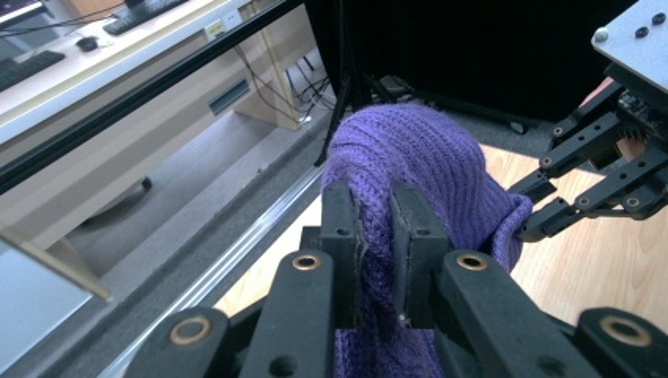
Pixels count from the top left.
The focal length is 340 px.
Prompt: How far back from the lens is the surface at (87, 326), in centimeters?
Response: Roughly 128.4 cm from the viewpoint.

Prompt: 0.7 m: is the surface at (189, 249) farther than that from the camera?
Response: Yes

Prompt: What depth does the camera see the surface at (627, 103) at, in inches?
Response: Depth: 7.8 in.

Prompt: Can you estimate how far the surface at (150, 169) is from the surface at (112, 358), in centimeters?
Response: ~68.8 cm

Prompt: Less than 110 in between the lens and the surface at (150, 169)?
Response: Yes

